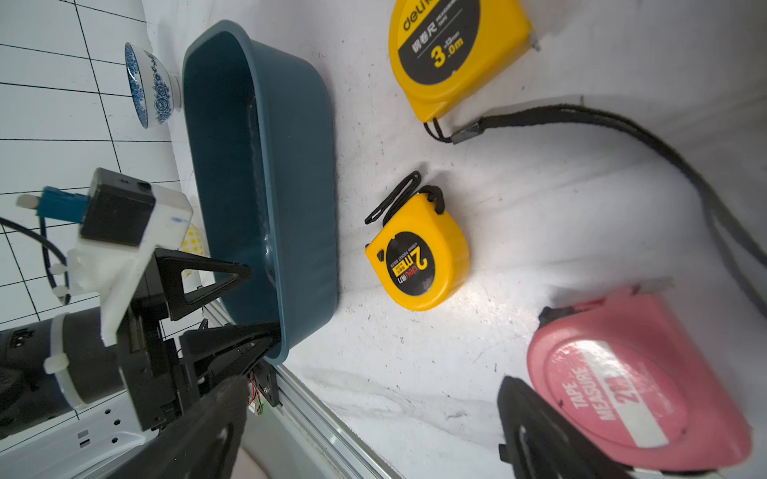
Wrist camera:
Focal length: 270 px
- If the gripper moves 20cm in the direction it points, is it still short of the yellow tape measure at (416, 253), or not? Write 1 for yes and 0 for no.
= 0
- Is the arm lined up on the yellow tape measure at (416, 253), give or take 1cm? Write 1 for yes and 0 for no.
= 0
